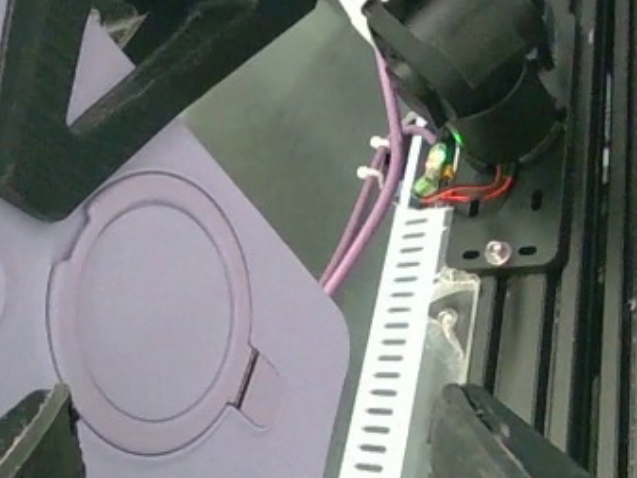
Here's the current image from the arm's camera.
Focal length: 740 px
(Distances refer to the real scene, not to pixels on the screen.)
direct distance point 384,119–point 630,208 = 213 mm.
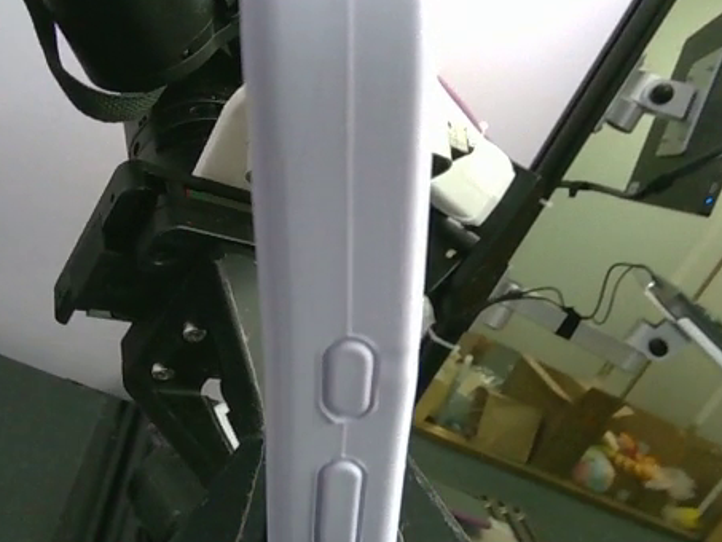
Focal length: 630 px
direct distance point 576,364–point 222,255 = 3207 mm.
